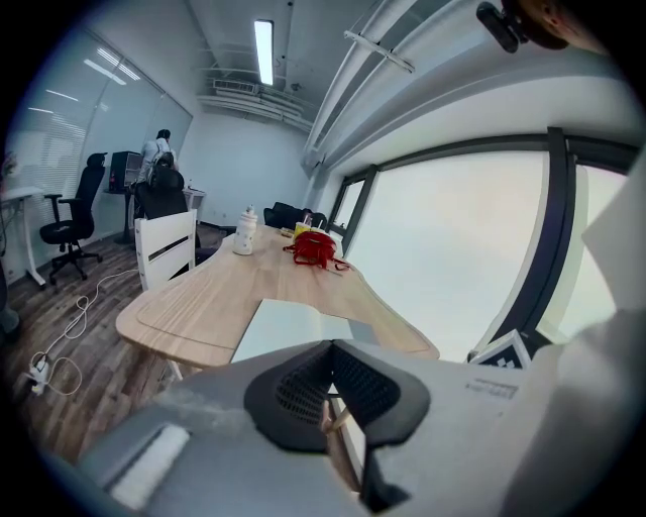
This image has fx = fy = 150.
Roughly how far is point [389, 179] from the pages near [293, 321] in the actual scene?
1.61 m

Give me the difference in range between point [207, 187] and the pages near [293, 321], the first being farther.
2.28 m

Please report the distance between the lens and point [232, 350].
0.20 m

